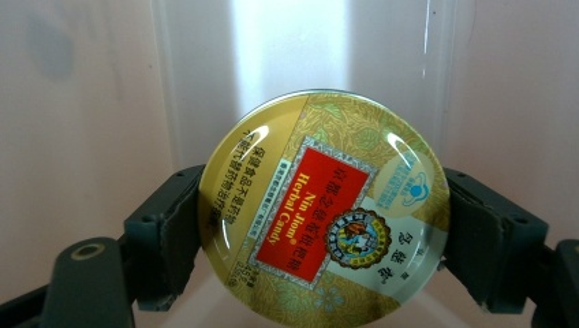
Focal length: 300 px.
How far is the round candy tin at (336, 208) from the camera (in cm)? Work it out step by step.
Physical size ≈ 6.0 cm
Opposite edges: (200, 208), (448, 208)
Size in the image = 448 - 200 = 248 px
Depth = focal length × physical size / size in the image = 300 × 6.0 / 248 = 7.3 cm
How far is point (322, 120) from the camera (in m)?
0.07
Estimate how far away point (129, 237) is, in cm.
6.2
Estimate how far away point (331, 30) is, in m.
0.14
